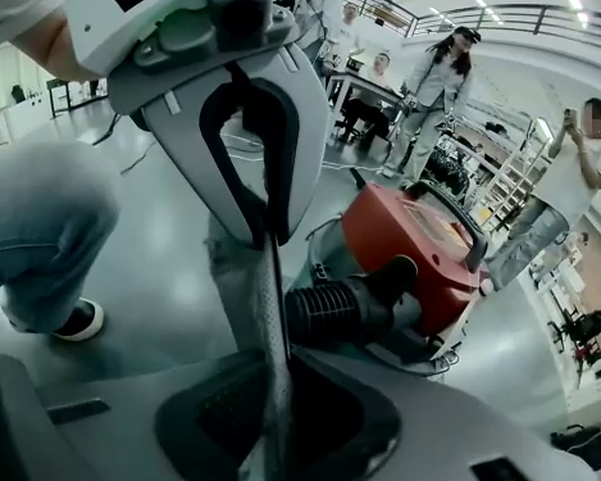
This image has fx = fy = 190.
Q: between pixel (160, 329) and the dust bag at (251, 289) which is further from camera
(1) the dust bag at (251, 289)
(2) pixel (160, 329)
A: 2
Q: Order pixel (428, 227) and pixel (171, 363) by distance to the camera: which is closest?
(1) pixel (428, 227)
(2) pixel (171, 363)
A: 1
Q: Checking: how far is pixel (265, 89) from my camera right now?
(1) 9 cm
(2) 5 cm
A: 1
Q: Estimate depth: pixel (390, 94).
(1) 34 cm
(2) 59 cm
(3) 102 cm
(4) 175 cm
A: 4
Q: Depth estimate for pixel (333, 246), please.
(1) 28 cm
(2) 15 cm
A: 1
